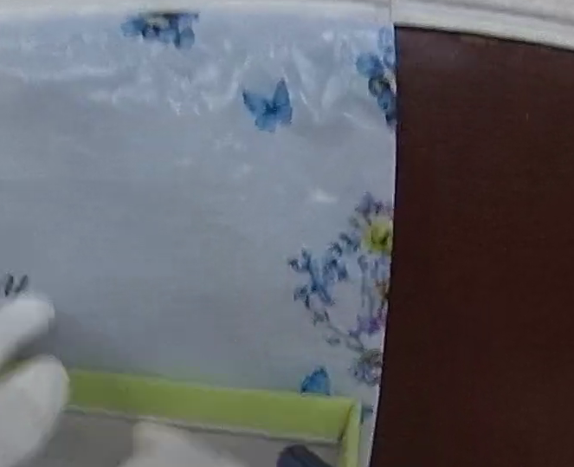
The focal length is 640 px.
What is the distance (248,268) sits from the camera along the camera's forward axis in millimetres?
259

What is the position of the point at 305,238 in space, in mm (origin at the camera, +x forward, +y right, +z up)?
(256, 7, -2)

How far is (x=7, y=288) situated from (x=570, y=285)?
245 millimetres

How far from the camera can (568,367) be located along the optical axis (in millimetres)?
257

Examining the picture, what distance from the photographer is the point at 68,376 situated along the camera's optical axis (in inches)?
10.44

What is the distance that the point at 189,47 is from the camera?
24.7 centimetres

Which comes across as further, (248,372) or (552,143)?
(248,372)

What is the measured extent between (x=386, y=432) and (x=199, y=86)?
164mm

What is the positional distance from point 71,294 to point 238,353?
0.251ft

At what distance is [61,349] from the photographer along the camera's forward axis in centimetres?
26.9

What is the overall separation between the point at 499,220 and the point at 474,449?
0.326ft

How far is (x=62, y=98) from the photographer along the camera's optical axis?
252mm

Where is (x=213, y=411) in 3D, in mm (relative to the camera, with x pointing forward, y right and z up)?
(260, -30, -74)

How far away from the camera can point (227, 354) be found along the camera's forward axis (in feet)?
0.871

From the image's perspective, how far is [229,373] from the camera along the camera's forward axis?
0.875 feet

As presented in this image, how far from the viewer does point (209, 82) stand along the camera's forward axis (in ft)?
0.815

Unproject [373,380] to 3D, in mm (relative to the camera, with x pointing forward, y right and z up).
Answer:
(264, 38, -60)

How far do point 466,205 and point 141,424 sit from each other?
162 millimetres

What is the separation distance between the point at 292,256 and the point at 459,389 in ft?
0.301
